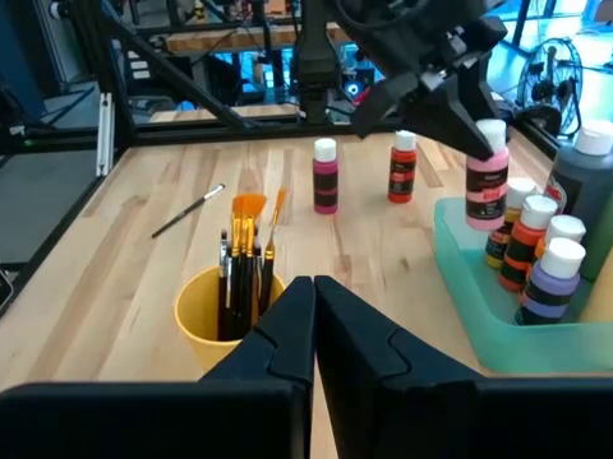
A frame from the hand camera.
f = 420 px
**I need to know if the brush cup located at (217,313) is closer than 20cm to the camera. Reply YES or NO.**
NO

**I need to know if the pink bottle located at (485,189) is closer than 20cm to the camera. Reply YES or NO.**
NO

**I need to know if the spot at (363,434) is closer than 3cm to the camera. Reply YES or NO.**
NO

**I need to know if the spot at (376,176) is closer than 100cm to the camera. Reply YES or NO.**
YES

